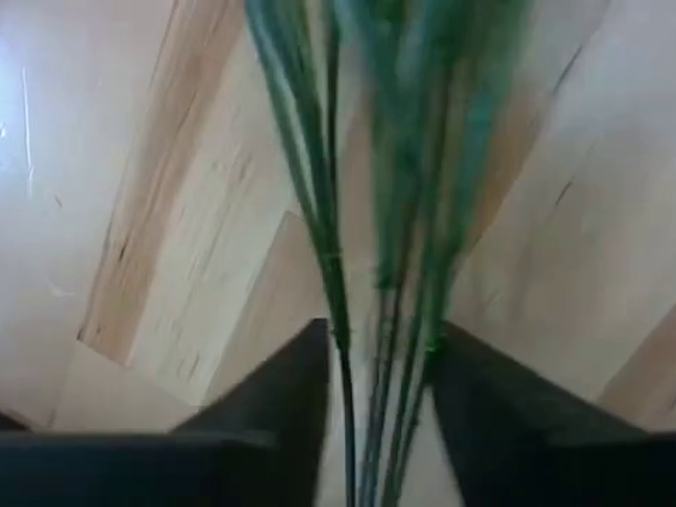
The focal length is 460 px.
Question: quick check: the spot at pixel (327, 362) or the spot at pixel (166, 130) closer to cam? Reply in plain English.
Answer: It's the spot at pixel (327, 362).

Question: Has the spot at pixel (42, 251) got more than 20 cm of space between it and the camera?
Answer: no

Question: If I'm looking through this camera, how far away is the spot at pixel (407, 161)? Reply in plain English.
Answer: Close to 9.0 cm.

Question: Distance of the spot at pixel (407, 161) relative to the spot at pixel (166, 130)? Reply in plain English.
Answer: That's roughly 5.9 cm.

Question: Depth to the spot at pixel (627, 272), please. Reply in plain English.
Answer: The camera is 9.7 cm from the spot at pixel (627, 272).

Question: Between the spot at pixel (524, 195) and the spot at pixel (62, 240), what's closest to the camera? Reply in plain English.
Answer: Looks like the spot at pixel (524, 195).

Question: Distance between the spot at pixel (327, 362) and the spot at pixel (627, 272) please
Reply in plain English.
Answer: About 6.7 cm.

